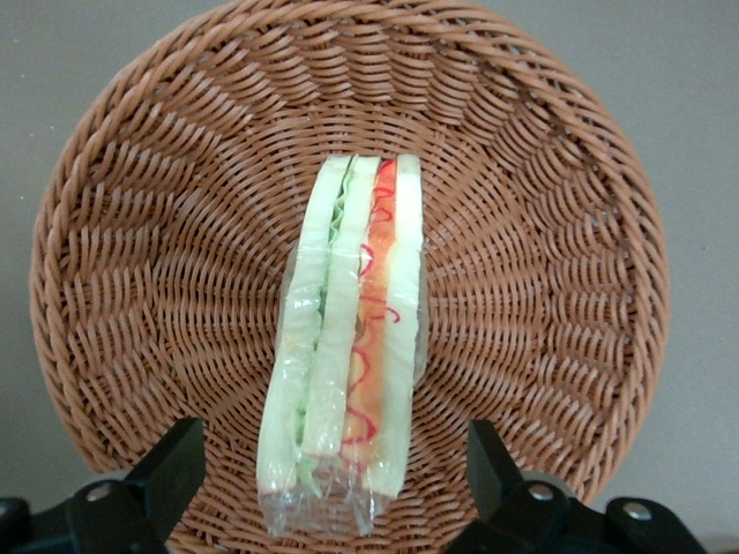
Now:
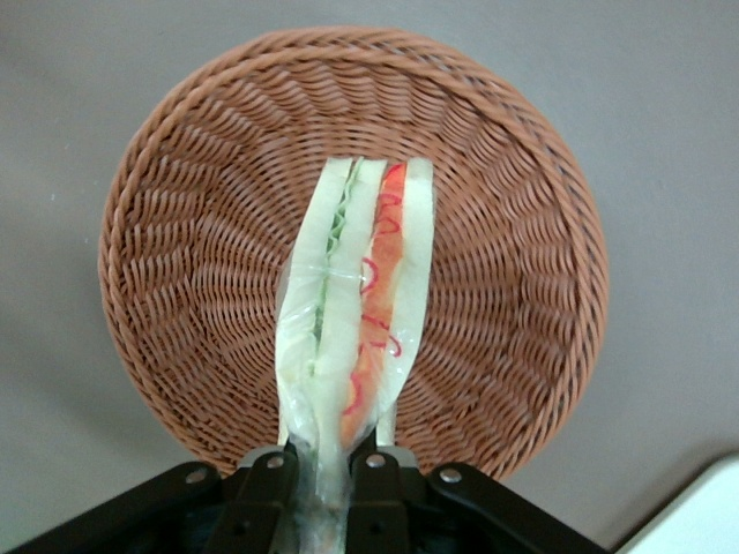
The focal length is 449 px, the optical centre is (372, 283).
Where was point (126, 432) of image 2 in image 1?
[19, 452]
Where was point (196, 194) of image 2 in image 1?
[184, 164]
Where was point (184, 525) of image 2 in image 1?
on the gripper
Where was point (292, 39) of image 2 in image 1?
out of view
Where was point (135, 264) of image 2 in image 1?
[87, 234]
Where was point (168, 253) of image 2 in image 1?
[132, 229]
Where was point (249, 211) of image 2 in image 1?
[246, 201]
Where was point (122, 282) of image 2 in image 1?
[65, 253]
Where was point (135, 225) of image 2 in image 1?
[98, 184]
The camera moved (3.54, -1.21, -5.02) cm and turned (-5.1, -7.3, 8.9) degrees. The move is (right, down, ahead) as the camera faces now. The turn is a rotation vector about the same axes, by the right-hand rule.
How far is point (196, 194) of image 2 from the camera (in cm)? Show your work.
Same point in image 1: (184, 164)
Lens distortion: small
Corrected for the turn = (184, 164) rotated by (5.1, 7.3, -8.9) degrees = (226, 153)
Parallax in y = 153 - 194 = -41 px
Pixels from centre = 153 - 283 = -130 px
Depth = (focal length * move down - pixels from centre * move ahead) / parallax = (449 * (-1.21) - (-130) * (-5.02)) / (-41) = (-543.29 - 652.6) / (-41) = -1195.89 / (-41) = 29.2 cm
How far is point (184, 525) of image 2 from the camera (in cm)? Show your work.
Same point in image 1: it moves with the camera, so can't triangulate
Estimated depth: about 10.2 cm
